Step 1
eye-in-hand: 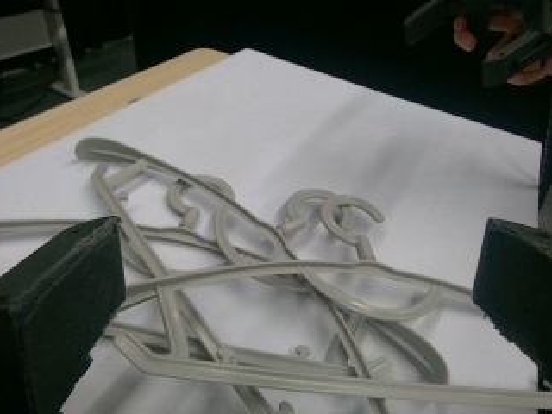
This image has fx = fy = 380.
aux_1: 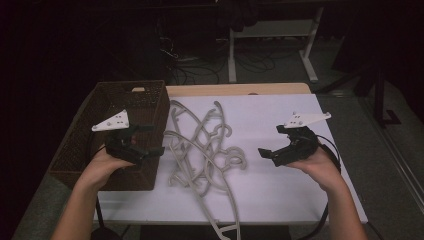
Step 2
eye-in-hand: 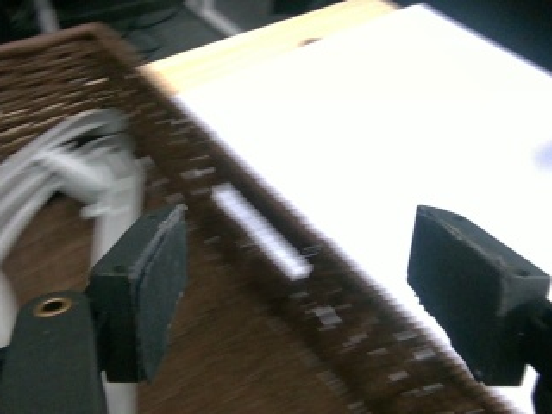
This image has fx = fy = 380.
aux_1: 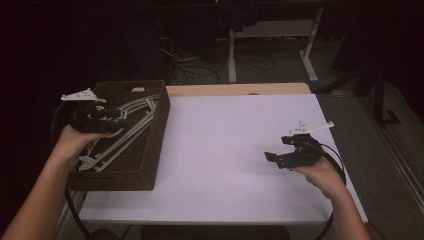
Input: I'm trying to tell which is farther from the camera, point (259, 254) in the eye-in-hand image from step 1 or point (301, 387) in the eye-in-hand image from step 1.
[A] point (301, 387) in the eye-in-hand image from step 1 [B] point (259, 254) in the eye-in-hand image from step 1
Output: [B] point (259, 254) in the eye-in-hand image from step 1
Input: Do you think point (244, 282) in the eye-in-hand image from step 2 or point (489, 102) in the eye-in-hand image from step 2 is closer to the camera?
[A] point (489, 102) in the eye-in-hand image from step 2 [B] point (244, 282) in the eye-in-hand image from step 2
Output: [B] point (244, 282) in the eye-in-hand image from step 2
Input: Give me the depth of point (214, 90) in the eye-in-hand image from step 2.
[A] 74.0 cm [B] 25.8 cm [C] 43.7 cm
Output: [C] 43.7 cm
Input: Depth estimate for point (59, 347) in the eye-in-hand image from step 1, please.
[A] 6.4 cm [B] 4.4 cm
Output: [A] 6.4 cm
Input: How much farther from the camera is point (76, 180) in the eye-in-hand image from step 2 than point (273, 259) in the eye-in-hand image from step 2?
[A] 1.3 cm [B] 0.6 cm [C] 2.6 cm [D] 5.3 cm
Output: [D] 5.3 cm
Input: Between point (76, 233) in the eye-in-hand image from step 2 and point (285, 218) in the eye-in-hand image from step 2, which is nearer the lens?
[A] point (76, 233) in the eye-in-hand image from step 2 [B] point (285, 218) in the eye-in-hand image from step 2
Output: [B] point (285, 218) in the eye-in-hand image from step 2
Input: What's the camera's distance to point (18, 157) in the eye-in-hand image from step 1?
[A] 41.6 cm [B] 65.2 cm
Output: [A] 41.6 cm
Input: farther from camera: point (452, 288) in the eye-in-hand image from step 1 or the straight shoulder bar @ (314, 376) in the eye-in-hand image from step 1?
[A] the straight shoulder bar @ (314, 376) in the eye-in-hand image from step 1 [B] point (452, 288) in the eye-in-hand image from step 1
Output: [B] point (452, 288) in the eye-in-hand image from step 1
